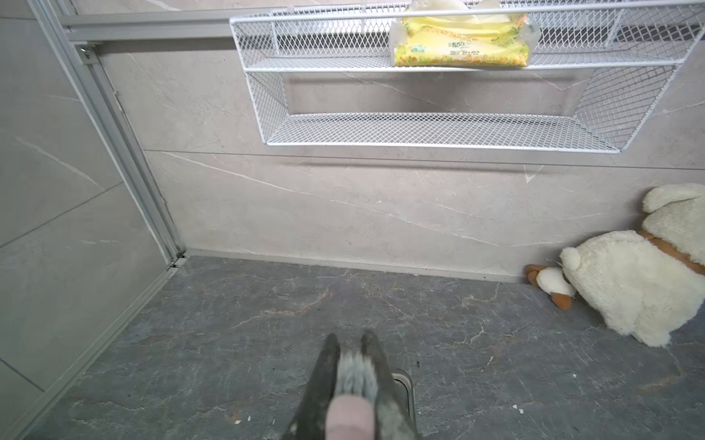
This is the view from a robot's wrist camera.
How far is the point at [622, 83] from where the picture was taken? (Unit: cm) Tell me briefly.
Roughly 27.7 centimeters from the viewpoint.
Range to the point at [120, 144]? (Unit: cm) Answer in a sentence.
It's 47.2 centimeters away.
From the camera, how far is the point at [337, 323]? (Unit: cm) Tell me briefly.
Around 43.2 centimeters.
